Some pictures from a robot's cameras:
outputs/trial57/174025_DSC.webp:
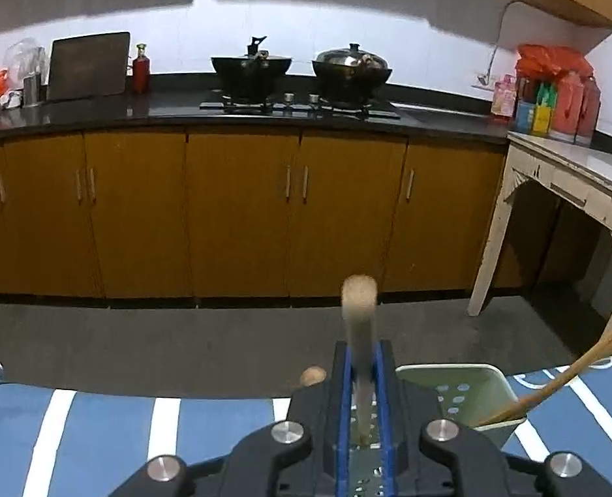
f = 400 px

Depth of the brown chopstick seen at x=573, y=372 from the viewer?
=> Around 20.9 centimeters.
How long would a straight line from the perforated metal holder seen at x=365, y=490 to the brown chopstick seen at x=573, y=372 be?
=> Around 17.2 centimeters.
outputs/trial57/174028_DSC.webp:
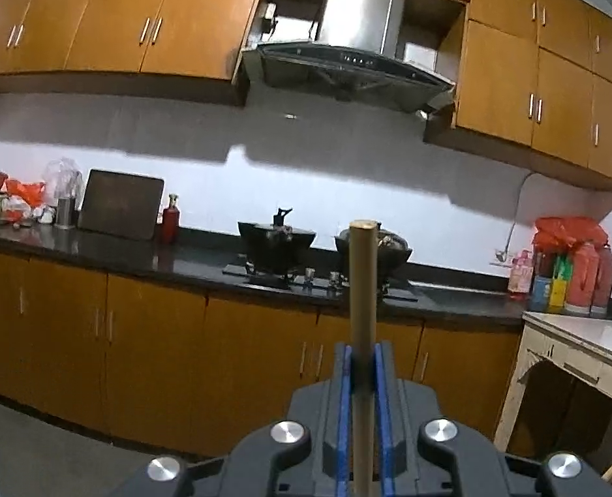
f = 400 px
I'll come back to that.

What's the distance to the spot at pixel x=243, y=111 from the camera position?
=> Around 184.9 centimeters.
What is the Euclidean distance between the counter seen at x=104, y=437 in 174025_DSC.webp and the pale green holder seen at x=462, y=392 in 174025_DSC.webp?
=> Around 35.3 centimeters.
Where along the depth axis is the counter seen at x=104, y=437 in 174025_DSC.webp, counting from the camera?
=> Around 34.6 centimeters.
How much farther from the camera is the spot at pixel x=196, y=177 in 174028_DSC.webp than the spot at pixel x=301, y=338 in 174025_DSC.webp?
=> 38.4 centimeters.
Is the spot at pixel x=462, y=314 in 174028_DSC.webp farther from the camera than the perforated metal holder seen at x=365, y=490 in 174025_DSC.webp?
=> Yes.
